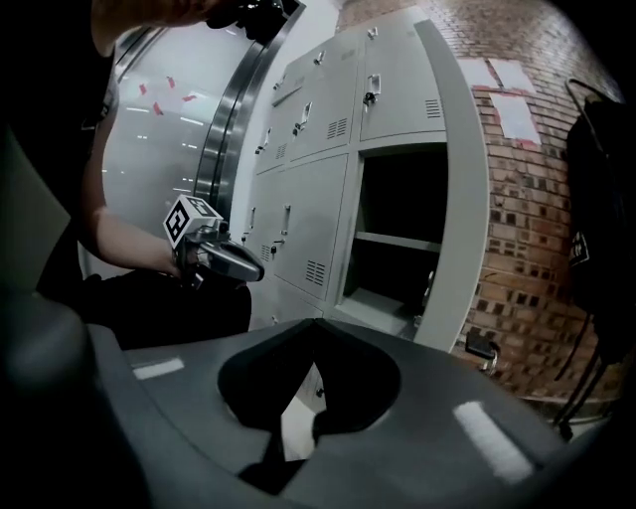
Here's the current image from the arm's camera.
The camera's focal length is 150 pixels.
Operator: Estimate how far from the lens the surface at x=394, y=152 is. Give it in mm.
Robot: Around 327 millimetres
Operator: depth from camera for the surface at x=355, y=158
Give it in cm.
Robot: Around 37.0 centimetres
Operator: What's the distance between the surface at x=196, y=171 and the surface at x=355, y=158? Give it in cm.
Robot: Around 85.2 centimetres
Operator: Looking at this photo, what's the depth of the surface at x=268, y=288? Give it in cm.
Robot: Around 60.4 centimetres
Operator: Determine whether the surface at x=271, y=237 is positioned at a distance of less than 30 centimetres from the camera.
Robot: No
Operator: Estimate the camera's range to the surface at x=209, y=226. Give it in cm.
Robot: Around 22.5 centimetres
